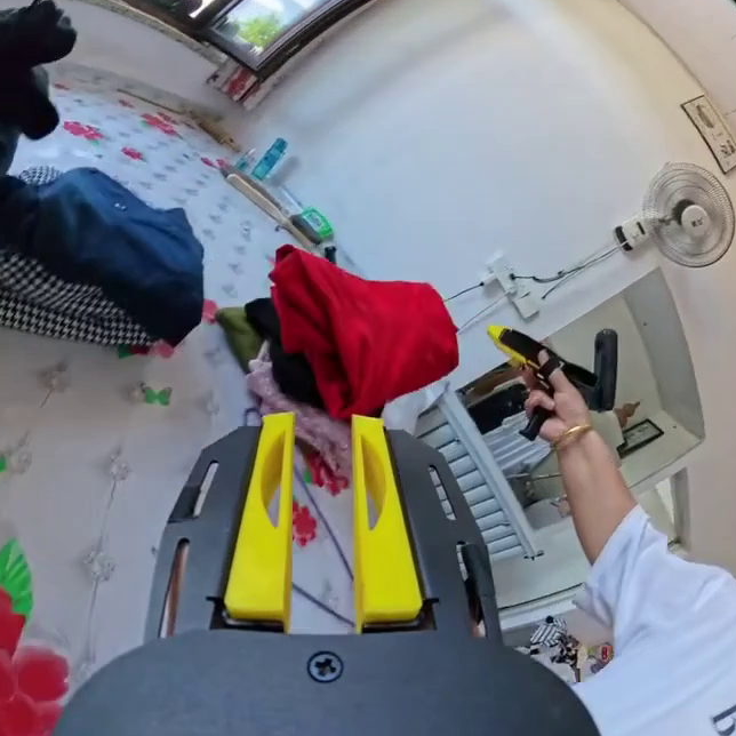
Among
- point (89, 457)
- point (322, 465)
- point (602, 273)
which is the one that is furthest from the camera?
point (602, 273)

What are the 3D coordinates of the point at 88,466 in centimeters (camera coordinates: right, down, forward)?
(-31.2, 10.0, 26.0)

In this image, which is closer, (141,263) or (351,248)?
(141,263)

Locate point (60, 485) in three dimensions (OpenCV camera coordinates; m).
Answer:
(-0.321, 0.111, 0.220)

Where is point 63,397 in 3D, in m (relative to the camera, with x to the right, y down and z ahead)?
(-0.366, 0.021, 0.277)

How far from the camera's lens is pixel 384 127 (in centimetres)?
151.9

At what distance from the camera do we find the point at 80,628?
0.490ft

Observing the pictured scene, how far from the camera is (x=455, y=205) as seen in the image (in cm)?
156.2

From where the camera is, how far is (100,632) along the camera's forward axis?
0.162 meters

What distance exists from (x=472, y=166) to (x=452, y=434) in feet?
4.714

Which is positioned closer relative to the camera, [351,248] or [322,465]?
[322,465]

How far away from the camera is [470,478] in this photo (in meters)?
1.749

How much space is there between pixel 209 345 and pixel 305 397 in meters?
0.215

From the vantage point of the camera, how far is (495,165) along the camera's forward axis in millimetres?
1440

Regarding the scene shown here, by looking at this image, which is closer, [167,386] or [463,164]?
[167,386]

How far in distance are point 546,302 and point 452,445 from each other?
3.054 feet

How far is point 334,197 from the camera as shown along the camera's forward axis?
1.716 metres

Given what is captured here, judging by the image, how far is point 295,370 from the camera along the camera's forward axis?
512 mm

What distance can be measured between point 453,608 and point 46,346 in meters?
0.499

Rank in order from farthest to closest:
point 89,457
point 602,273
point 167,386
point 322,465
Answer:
point 602,273, point 322,465, point 167,386, point 89,457

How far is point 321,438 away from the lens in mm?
536

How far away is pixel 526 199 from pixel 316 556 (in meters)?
1.781

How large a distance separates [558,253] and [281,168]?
5.246 ft
